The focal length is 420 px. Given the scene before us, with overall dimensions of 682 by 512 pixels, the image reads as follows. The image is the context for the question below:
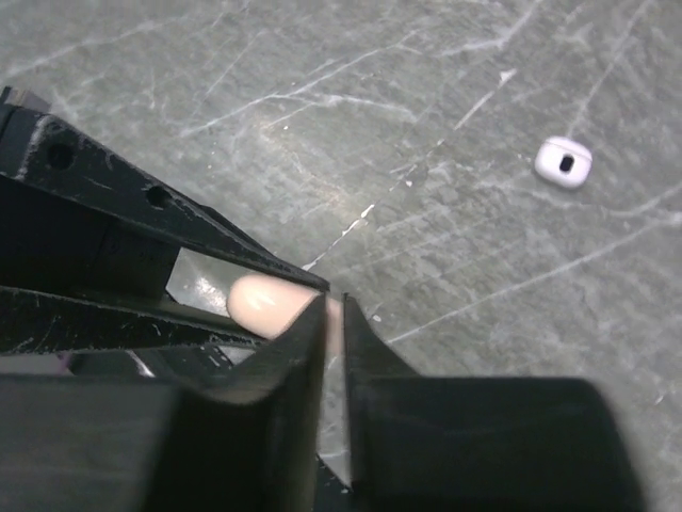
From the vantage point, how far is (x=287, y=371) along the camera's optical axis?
0.265 feet

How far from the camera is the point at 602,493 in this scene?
30 millimetres

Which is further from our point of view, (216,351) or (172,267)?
(216,351)

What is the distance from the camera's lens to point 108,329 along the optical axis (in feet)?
0.468

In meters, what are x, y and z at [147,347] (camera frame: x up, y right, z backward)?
(-0.034, -0.073, -0.151)

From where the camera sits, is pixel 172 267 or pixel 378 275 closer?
pixel 172 267

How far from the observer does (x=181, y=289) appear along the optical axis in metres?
0.424

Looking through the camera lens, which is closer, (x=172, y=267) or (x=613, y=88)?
(x=172, y=267)

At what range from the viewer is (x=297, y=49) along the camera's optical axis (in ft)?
1.494

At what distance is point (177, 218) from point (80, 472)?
13.4cm

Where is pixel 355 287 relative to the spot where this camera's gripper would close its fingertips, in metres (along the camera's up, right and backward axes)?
(-0.016, 0.012, -0.275)

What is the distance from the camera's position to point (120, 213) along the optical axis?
140 mm

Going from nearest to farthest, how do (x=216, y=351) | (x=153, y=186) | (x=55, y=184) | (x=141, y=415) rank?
(x=141, y=415), (x=55, y=184), (x=153, y=186), (x=216, y=351)

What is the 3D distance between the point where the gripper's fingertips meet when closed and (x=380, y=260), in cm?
28.1

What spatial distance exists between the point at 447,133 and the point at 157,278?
13.57 inches

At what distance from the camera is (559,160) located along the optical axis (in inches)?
16.40

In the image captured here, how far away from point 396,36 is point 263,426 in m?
0.488

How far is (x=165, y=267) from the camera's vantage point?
0.198 meters

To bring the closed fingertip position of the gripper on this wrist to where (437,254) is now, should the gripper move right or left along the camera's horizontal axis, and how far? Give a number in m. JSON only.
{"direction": "right", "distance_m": 0.096}

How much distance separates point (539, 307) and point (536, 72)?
0.834 feet

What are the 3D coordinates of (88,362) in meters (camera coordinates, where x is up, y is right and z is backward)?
(-0.105, -0.252, -0.403)

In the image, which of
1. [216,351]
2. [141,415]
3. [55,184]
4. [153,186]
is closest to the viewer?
[141,415]

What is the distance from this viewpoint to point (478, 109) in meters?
0.447

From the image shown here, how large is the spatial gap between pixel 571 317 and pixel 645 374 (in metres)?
0.091

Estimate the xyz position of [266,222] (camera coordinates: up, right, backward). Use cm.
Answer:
(3.2, -8.4, -43.2)

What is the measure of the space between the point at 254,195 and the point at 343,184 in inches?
3.69

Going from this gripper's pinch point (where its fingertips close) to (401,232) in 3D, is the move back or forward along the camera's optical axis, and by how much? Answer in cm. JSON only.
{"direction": "forward", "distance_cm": 28.2}
